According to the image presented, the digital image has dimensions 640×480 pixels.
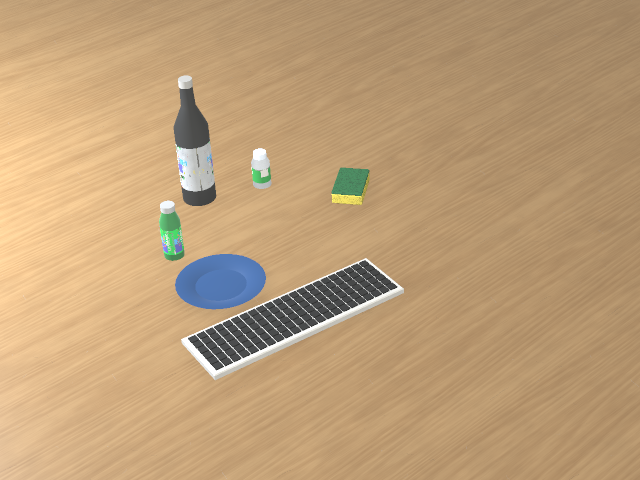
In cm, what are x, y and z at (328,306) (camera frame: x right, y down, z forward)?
(1.7, 13.0, 227.9)

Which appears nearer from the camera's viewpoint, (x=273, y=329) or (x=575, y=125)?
(x=273, y=329)

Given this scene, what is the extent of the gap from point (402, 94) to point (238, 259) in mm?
809

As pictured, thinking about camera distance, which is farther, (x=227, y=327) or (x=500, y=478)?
(x=227, y=327)

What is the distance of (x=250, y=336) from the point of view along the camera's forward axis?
87.22 inches

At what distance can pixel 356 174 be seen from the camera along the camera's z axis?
2.643 metres

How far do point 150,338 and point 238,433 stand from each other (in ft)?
1.063

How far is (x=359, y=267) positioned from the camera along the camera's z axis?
237.8 centimetres

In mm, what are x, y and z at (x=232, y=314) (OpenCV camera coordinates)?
(-173, 147, 2299)

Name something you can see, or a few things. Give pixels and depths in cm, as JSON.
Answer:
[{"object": "sponge", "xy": [350, 186], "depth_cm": 260.3}, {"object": "bottle", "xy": [193, 149], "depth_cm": 253.5}]

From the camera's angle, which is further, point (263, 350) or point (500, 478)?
point (263, 350)

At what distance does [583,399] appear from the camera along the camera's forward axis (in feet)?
6.757

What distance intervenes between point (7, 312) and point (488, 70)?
1.442 metres

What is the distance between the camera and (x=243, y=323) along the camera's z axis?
2.248 metres

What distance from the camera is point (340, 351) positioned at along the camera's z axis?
2.194 metres

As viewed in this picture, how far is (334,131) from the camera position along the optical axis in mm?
2866

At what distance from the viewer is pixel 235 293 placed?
7.701ft

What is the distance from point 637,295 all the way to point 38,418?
1.167 metres
